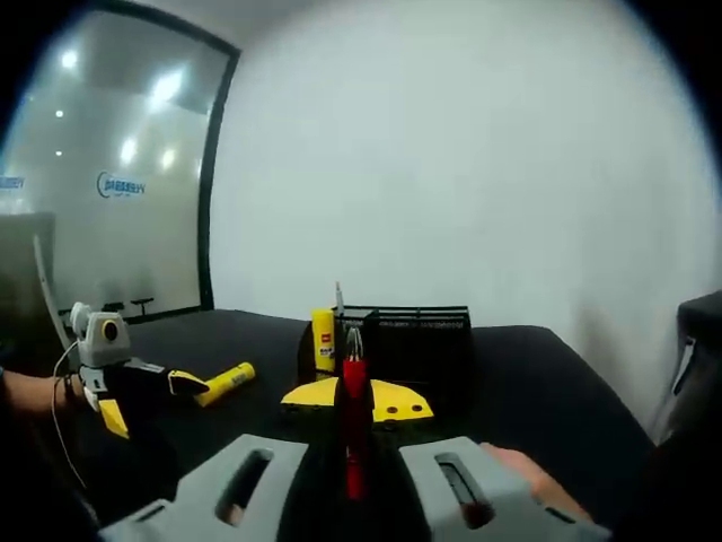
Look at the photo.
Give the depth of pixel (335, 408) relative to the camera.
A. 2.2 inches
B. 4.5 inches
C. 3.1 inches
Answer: C. 3.1 inches
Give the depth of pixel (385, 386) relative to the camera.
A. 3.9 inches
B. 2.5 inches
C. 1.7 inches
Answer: A. 3.9 inches
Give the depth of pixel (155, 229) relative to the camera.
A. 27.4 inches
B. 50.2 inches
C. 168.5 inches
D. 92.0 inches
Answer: A. 27.4 inches
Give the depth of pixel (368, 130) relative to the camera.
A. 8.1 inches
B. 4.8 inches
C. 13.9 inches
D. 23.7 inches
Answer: D. 23.7 inches
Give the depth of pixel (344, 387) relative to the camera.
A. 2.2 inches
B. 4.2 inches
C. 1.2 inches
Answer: B. 4.2 inches
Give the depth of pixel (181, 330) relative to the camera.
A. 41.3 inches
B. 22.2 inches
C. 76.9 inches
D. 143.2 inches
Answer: B. 22.2 inches
